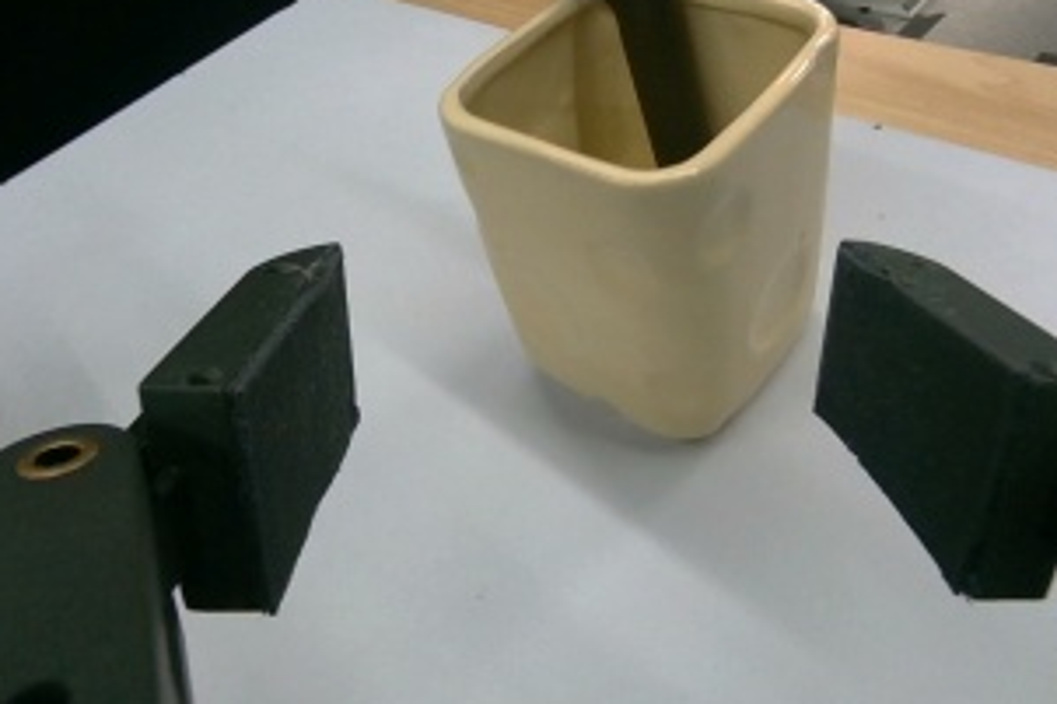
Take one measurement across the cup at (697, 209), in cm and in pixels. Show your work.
True size ≈ 9.9 cm
Endpoints: (466, 189), (822, 220)
Apparent size = √((822 - 466)² + (220 - 189)²) = 357 px
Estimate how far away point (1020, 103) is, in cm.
34.6
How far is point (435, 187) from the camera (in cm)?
35.6
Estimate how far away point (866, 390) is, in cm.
9.5
